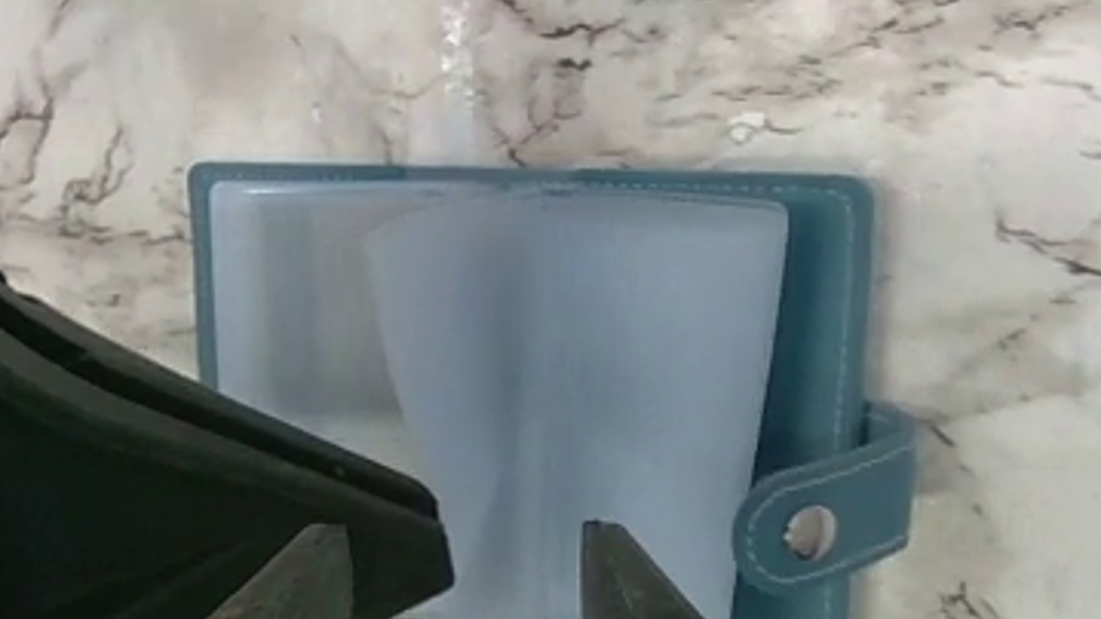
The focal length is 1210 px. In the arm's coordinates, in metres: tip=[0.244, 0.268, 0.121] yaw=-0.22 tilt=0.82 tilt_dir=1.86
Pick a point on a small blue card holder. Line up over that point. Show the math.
Small blue card holder: at (832, 451)
Going straight down, the gripper lands at: (686, 431)
Gap right in the image ~ 0.024 m
Gap up in the image ~ -0.005 m
Image right, in the arm's axes = (cos(yaw), sin(yaw)) = (cos(-0.22), sin(-0.22)) = (0.976, -0.218)
Image up, in the arm's axes = (-sin(yaw), cos(yaw)) = (0.218, 0.976)
Move = gap right * image right + gap up * image up = 0.024 * (0.976, -0.218) + (-0.005) * (0.218, 0.976) = (0.022, -0.010) m
Target = tip + move = (0.244, 0.268) + (0.022, -0.010) = (0.266, 0.258) m
Distance to move = sqrt(0.022**2 + (-0.010)**2) = 0.024 m
Lined up before the move (within 0.02 m)? 0.024 >= 0.02, so no
